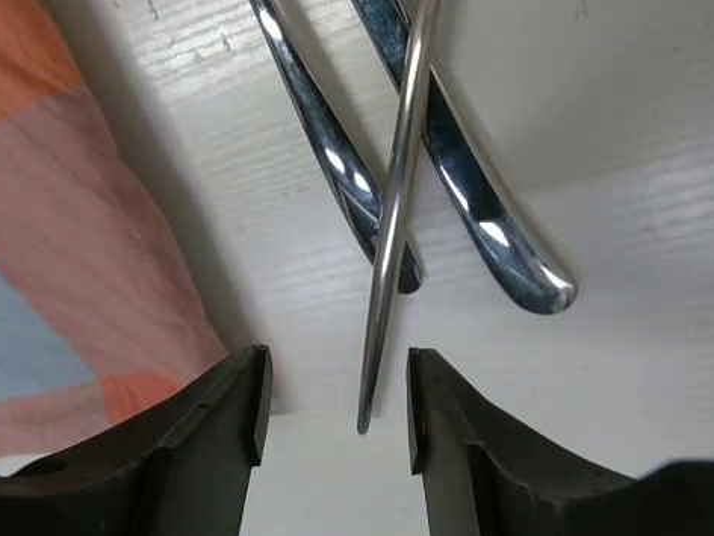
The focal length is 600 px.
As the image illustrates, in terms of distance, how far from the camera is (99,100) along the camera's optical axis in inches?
7.35

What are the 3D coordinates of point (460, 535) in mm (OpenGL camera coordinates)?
(14, -37, -81)

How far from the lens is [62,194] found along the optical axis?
0.637 ft

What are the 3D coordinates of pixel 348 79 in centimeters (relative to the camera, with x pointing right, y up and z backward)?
(-0.2, 5.1, -16.3)

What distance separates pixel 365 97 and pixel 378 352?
0.291 feet

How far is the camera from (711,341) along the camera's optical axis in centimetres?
17.7

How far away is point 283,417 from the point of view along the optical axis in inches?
9.51

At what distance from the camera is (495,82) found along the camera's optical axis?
0.509 feet

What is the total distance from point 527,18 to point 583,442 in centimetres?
14.4

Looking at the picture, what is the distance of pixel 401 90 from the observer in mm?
157

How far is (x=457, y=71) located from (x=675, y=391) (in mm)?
123

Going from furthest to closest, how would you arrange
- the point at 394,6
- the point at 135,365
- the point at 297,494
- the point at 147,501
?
the point at 297,494
the point at 135,365
the point at 394,6
the point at 147,501

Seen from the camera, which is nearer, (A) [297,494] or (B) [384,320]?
(B) [384,320]

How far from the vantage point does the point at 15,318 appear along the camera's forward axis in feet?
0.776

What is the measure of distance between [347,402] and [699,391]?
121mm

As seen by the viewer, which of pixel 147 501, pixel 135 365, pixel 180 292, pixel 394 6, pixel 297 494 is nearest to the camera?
pixel 147 501

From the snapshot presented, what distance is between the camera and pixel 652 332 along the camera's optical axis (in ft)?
0.591

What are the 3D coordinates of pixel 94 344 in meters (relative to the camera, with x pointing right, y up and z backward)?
(-0.104, -0.030, -0.233)

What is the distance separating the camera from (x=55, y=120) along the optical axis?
178 millimetres

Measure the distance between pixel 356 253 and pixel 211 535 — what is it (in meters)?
0.107

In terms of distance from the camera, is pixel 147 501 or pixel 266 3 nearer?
pixel 147 501

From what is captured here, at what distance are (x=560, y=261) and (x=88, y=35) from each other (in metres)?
0.155

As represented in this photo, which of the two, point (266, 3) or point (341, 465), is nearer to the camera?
point (266, 3)
